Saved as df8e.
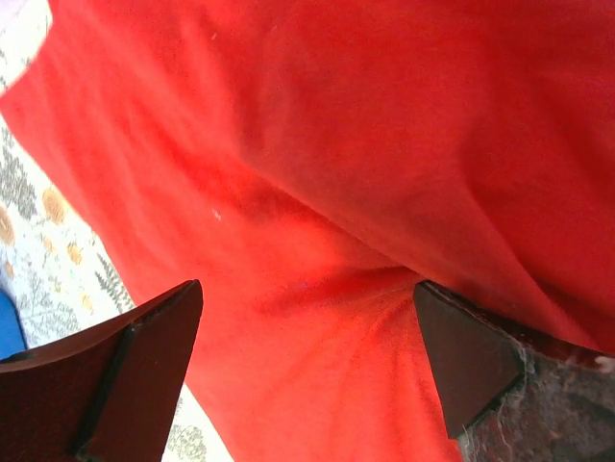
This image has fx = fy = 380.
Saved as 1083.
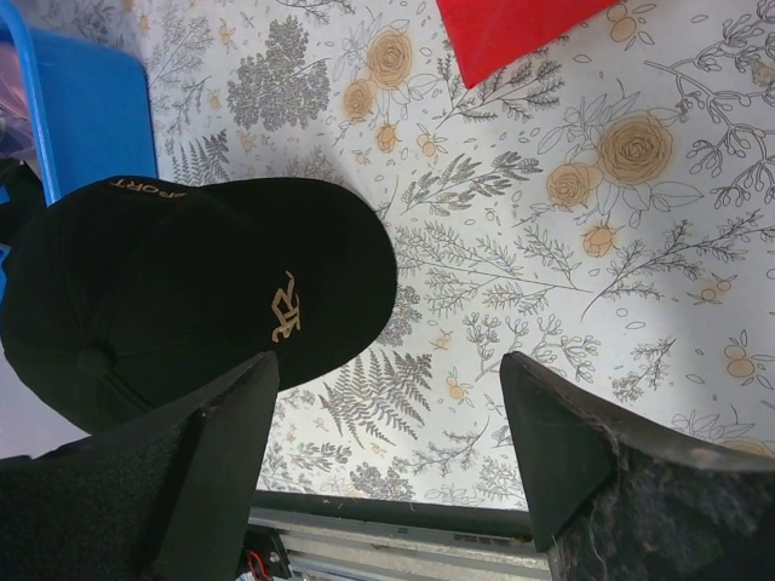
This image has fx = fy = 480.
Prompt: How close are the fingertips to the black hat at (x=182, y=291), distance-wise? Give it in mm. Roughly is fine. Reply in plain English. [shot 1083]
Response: The gap between the jaw tips and the black hat at (x=182, y=291) is about 160 millimeters.

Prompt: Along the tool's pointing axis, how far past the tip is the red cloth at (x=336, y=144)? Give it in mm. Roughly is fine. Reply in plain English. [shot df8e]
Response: The approach-axis offset between the TCP and the red cloth at (x=336, y=144) is 34 millimeters.

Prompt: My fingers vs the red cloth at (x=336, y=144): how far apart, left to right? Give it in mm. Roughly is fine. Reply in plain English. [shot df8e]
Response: The lateral shift required before the jaws line up with the red cloth at (x=336, y=144) is 10 millimeters to the right.

